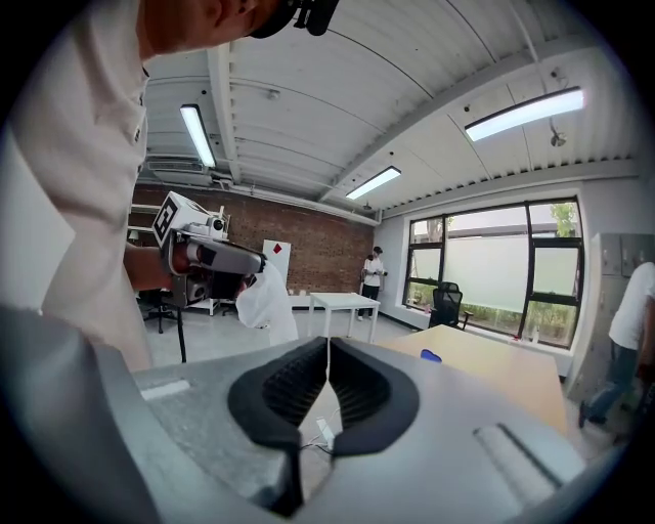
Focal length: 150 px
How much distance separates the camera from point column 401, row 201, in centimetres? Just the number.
372.1
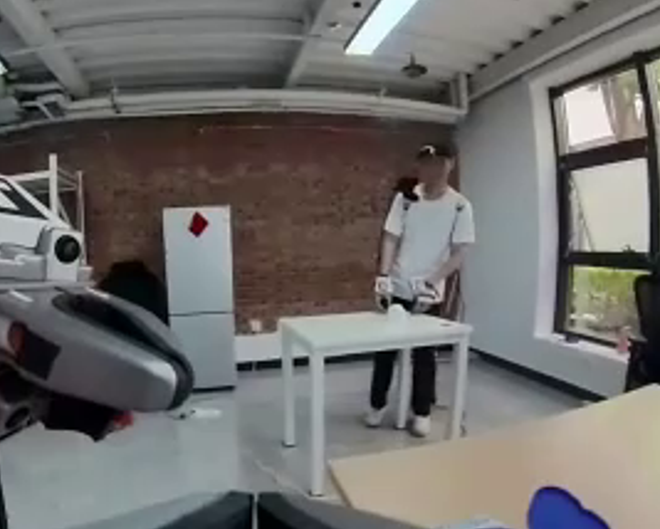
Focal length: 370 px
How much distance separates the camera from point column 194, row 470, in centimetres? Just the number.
186.7
